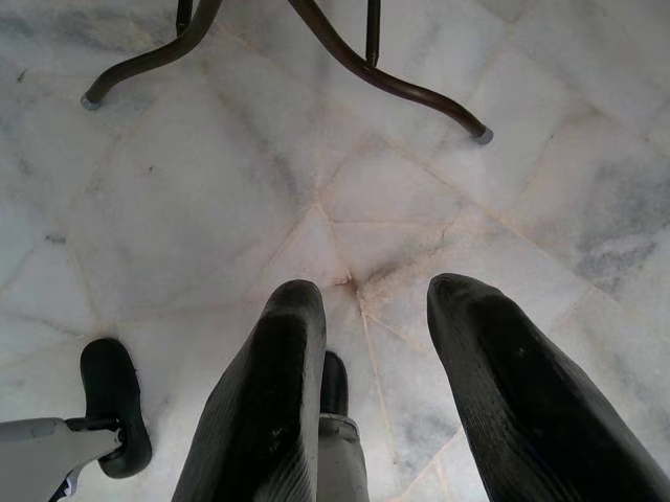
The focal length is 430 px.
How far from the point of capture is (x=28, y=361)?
2.030ft

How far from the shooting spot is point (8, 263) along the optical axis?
639 millimetres

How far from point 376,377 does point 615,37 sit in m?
0.713

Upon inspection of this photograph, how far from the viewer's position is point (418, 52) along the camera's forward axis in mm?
693

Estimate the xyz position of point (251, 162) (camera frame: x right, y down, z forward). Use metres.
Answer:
(-0.134, -0.132, 0.664)

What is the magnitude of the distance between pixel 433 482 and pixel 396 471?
2.22 inches

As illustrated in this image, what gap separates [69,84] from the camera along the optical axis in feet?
2.242

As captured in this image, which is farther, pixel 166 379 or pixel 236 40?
pixel 236 40

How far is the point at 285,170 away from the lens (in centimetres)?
66.3

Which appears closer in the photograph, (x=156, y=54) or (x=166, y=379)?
(x=156, y=54)

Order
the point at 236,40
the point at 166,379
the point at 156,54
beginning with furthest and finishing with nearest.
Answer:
the point at 236,40 > the point at 166,379 > the point at 156,54

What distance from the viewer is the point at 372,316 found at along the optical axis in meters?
0.635

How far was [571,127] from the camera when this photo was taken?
0.688 meters

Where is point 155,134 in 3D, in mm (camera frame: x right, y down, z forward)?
(-290, -179, 670)

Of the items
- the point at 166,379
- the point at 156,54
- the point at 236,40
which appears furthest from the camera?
the point at 236,40

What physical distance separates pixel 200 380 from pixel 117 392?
0.110 metres

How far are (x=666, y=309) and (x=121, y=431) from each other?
0.821 m

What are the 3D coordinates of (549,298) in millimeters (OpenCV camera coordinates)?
(328, 82, 648)

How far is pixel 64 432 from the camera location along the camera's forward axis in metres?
0.440

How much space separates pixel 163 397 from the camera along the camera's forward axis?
61.7cm

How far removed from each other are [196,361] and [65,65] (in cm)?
53.1

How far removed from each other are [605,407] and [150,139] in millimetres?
722
